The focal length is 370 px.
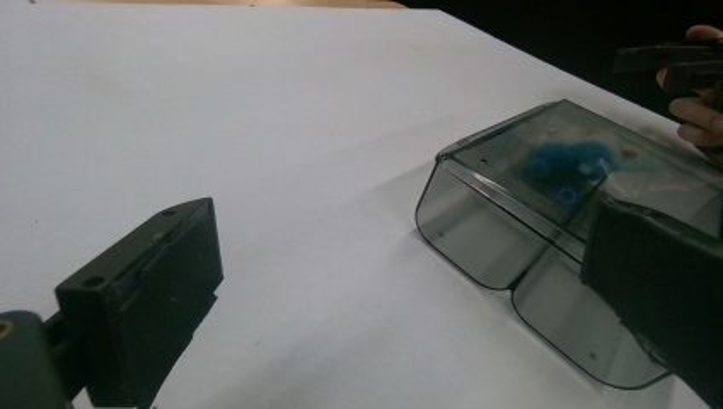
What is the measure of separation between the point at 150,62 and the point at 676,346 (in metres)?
0.320

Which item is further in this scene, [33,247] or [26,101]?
[26,101]

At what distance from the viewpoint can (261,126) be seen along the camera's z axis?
24.3cm

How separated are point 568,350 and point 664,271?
0.112 meters

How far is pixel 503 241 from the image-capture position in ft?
0.548

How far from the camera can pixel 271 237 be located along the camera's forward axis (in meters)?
0.174

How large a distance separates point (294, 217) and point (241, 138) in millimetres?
73

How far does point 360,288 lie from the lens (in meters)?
0.165

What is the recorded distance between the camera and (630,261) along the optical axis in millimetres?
77

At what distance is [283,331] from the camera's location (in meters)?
0.140

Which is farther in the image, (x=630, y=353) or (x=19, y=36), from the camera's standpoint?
(x=19, y=36)

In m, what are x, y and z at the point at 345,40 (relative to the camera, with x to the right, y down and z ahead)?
(-0.019, -0.189, 0.423)

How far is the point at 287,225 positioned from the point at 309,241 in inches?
0.54

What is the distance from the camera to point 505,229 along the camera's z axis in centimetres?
16.4

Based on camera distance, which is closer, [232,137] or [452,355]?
[452,355]

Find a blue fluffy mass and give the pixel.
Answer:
(563,159)

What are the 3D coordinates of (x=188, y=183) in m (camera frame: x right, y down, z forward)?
(-0.087, -0.011, 0.186)

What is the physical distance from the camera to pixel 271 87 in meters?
0.288
